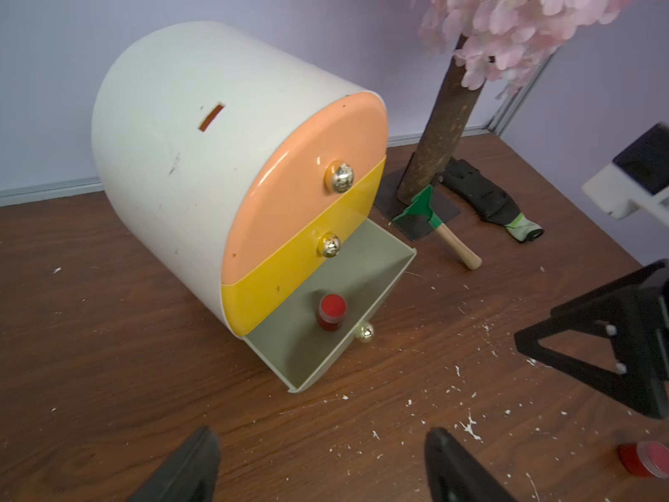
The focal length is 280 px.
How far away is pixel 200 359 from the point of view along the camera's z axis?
0.320 meters

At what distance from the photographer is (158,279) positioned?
370mm

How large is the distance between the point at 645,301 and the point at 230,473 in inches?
13.50

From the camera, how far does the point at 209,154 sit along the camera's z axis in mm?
177

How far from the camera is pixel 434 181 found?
498 millimetres

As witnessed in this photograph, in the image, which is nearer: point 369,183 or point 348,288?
point 369,183

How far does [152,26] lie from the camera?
0.368m

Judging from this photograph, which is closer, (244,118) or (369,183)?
(244,118)

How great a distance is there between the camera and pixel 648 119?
584 mm

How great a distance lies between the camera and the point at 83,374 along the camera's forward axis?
287mm

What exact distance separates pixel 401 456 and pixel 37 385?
0.404 meters

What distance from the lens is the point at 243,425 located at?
0.289 meters

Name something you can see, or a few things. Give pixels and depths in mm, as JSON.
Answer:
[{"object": "red paint can", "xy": [332, 312], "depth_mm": 331}, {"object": "wooden handle", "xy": [441, 230], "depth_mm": 492}]

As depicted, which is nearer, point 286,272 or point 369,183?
point 286,272

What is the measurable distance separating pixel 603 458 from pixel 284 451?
0.392 metres

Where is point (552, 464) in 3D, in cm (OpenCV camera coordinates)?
(26.0, 23.8, 33.3)

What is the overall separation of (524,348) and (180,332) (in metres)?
0.358

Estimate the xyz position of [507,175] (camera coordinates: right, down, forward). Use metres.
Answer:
(0.395, -0.160, 0.688)
